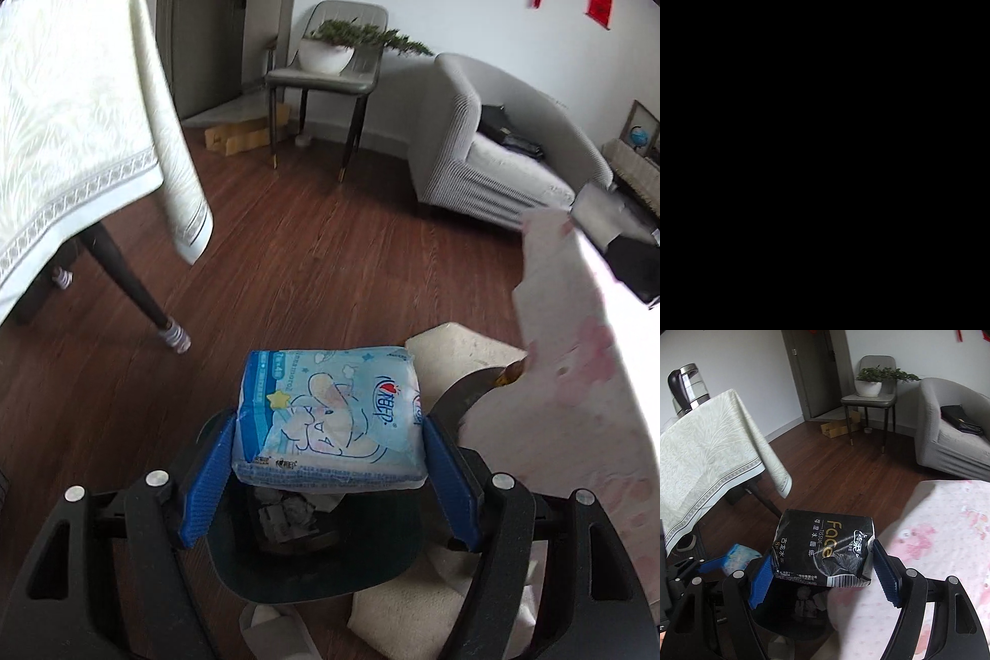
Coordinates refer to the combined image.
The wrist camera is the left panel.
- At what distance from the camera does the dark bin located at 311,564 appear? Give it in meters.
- roughly 0.422 meters
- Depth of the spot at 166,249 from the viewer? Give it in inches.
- roughly 33.4 inches
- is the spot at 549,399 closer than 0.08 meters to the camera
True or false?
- false
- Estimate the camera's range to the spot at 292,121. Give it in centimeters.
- roughly 137.0 centimeters
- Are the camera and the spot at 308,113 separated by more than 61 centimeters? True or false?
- true
